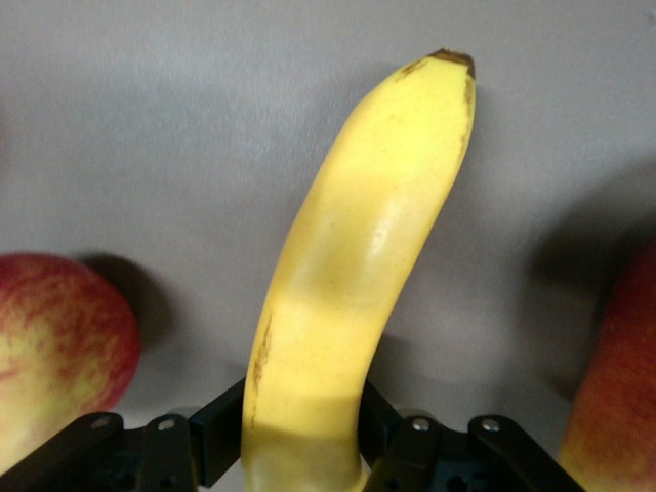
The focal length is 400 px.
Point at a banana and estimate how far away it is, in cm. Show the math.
Position in the image: (383, 181)
Edge pixels: (282, 250), (401, 286)
Apparent size = √((401 − 282)² + (286 − 250)²) = 124 px
Physical size ≈ 3.5 cm
Distance from the camera = focal length × physical size ÷ apparent size = 400 × 3.5 ÷ 124 = 11.3 cm
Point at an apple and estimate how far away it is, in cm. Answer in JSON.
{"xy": [69, 333], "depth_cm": 12.5}
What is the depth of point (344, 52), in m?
0.141
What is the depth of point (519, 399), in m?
0.154
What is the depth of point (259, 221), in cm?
15.8
